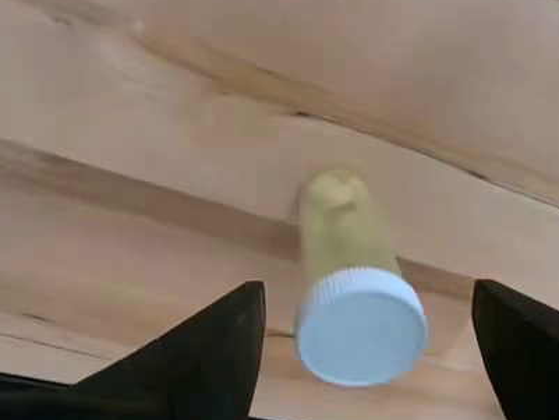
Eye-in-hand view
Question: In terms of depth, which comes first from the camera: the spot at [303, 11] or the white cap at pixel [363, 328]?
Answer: Of the spot at [303, 11] and the white cap at pixel [363, 328], the one in front from the camera's view is the white cap at pixel [363, 328].

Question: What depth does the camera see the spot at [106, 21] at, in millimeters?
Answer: The spot at [106, 21] lies at roughly 119 millimeters from the camera.

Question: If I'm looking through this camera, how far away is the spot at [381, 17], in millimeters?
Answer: In this image, the depth of the spot at [381, 17] is roughly 115 millimeters.

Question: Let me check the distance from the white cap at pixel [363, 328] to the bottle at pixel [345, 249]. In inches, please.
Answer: The 3D distance between the white cap at pixel [363, 328] and the bottle at pixel [345, 249] comes to 0.8 inches.

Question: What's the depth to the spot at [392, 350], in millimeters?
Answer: Seen from the camera, the spot at [392, 350] lies at a depth of 88 millimeters.

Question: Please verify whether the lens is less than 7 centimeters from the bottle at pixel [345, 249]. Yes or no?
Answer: No.

